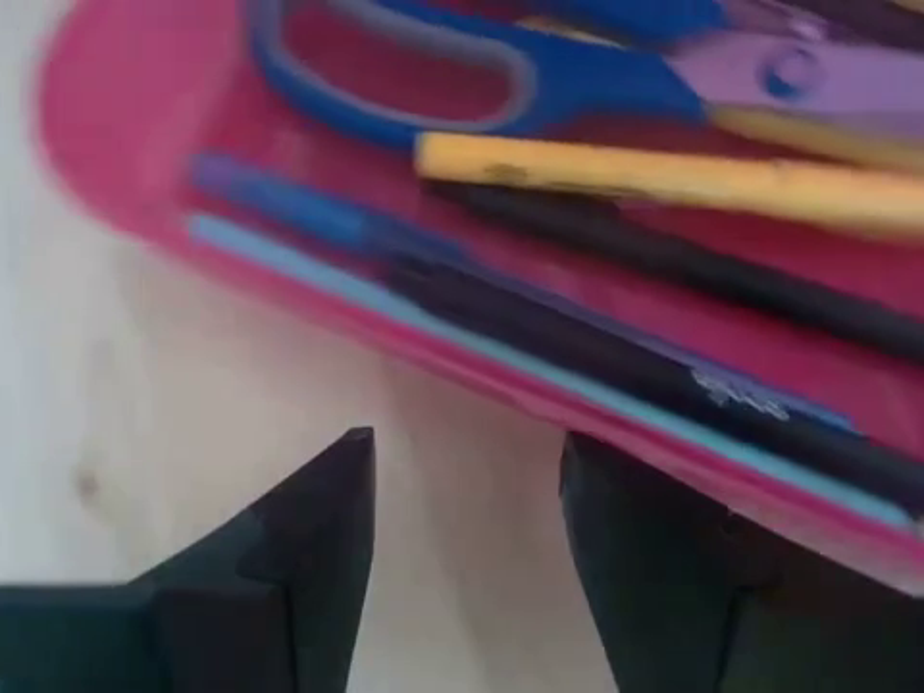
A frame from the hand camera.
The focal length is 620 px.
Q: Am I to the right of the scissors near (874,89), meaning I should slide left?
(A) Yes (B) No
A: B
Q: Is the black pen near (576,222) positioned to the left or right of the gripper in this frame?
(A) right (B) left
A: A
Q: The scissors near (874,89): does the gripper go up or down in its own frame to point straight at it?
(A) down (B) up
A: B
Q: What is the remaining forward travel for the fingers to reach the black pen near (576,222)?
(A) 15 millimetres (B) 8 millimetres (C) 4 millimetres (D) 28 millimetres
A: D
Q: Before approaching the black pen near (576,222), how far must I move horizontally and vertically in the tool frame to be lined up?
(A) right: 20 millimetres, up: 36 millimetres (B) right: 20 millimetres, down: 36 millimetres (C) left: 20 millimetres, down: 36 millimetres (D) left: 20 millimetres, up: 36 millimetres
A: A
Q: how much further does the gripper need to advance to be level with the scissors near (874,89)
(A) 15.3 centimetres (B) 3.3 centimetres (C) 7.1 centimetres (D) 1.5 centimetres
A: B
